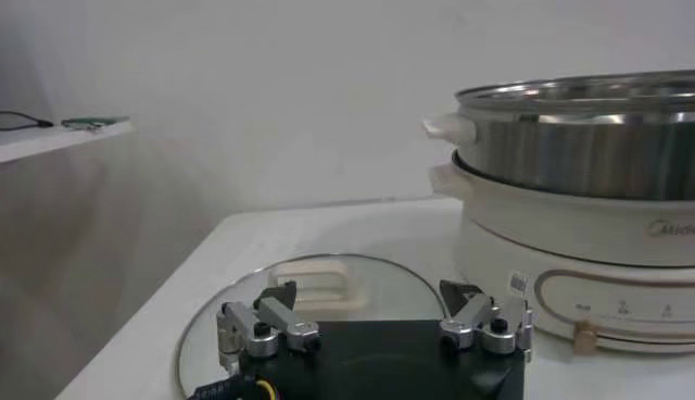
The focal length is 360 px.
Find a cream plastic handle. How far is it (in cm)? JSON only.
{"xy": [450, 128], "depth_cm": 35.8}
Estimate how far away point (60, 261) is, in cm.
80.9
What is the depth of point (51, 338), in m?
0.89
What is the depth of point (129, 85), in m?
0.67
